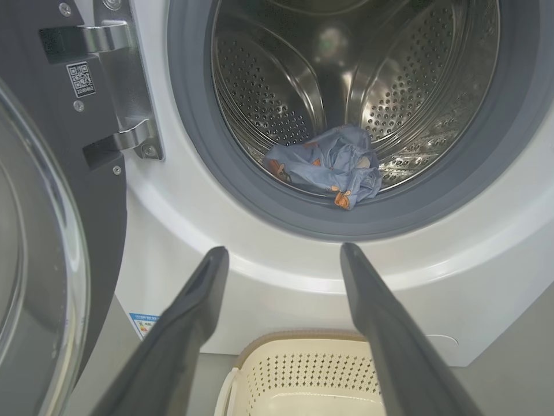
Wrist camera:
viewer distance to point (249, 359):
387 mm
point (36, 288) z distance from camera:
157 mm
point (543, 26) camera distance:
182 mm
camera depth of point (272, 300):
380 mm
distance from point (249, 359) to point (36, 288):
296 mm
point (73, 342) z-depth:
135 mm
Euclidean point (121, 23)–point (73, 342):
202 mm
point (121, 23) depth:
195 mm
